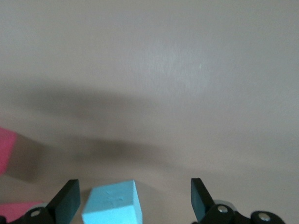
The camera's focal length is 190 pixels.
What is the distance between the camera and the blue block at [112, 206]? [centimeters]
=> About 22.2 cm.
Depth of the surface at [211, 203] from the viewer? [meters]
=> Close to 0.115 m.
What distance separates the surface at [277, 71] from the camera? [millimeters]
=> Roughly 265 mm.
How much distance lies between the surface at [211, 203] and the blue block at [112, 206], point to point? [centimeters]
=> Around 14.5 cm, point to point.
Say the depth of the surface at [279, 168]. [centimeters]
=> I'd say 28.9 cm.
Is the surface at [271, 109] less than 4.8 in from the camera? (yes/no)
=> No
